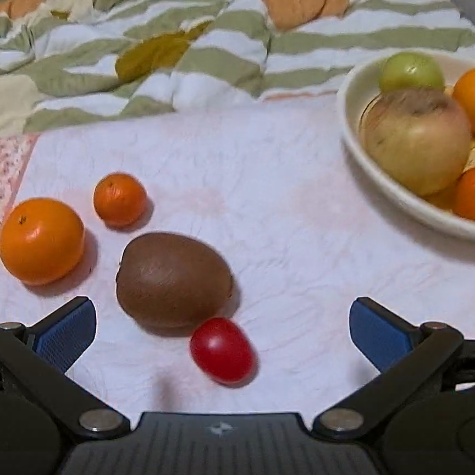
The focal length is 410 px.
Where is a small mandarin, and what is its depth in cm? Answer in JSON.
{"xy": [120, 200], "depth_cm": 26.0}
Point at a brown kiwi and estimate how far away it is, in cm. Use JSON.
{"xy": [175, 286], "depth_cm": 20.5}
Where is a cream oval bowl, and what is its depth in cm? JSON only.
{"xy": [356, 152], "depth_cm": 24.9}
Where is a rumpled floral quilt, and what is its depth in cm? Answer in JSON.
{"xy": [132, 42], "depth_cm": 77.9}
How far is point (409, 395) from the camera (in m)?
0.063
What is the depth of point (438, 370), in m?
0.070
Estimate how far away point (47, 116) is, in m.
0.670
